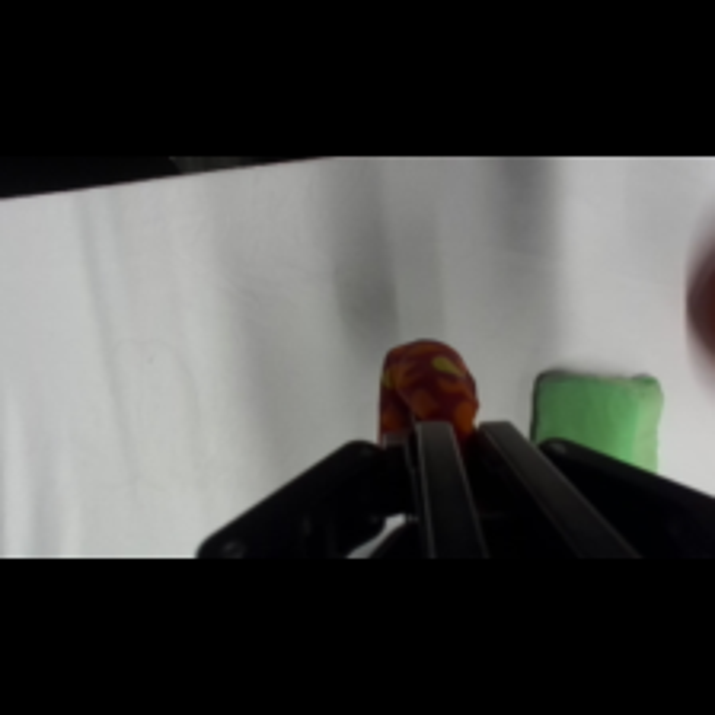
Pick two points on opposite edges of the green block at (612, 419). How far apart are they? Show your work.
Actual size ≈ 9.4 cm
Edge pixels: (533, 411), (659, 425)
Size in the image = sqrt((659 - 533)^2 + (425 - 411)^2) = 127 px
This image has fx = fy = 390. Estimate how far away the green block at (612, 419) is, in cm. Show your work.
Depth = focal length * actual size / size in the image = 390 * 9.4 / 127 = 28.9 cm
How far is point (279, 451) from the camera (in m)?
0.314
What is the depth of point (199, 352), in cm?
30.3
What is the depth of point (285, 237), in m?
0.296
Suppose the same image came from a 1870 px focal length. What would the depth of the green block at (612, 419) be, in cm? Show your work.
Depth = focal length * actual size / size in the image = 1870 * 9.4 / 127 = 138.4 cm
